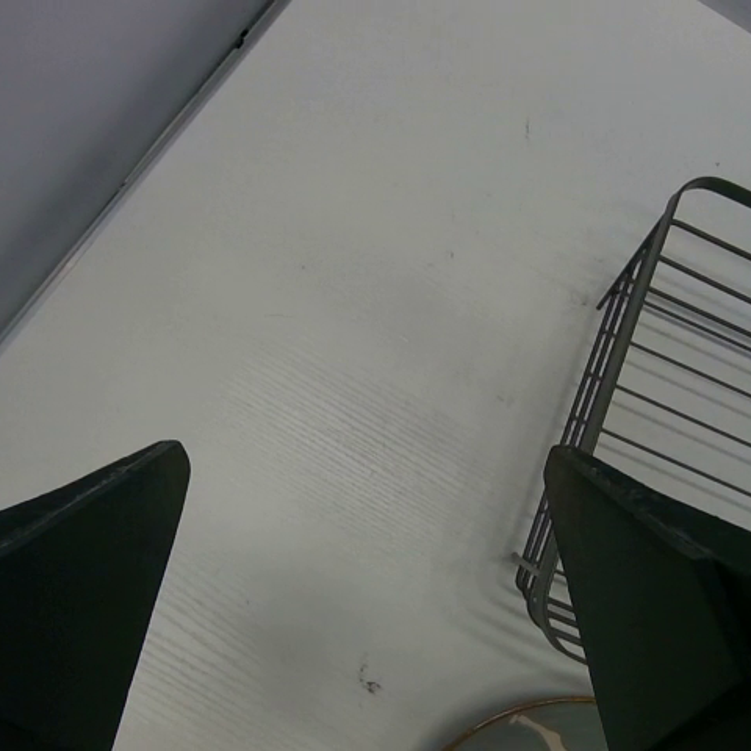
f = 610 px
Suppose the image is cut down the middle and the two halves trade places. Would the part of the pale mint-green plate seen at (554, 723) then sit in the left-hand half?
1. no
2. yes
2

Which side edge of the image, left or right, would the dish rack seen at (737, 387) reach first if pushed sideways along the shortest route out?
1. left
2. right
2

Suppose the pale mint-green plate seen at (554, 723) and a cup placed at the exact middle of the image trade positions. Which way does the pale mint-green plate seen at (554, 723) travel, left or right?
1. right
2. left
2

